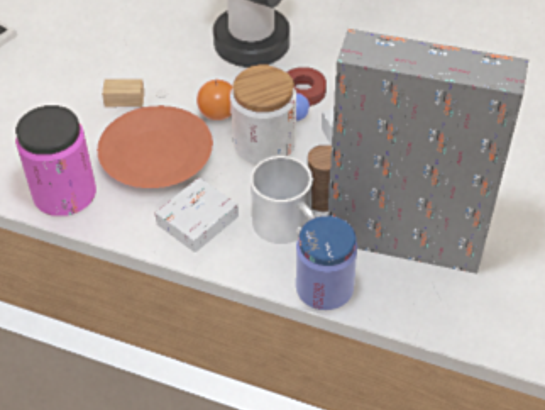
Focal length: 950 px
The jar located at (x=325, y=263) sits 3.6 ft from the camera.
The jar located at (x=325, y=263) and the plate located at (x=154, y=146) sit about 1.2 ft from each other.
Seen from the camera, the plate located at (x=154, y=146) lies at a depth of 4.5 ft.
The estimated depth of the spot at pixel (x=418, y=146) from the camera is 3.5 ft.
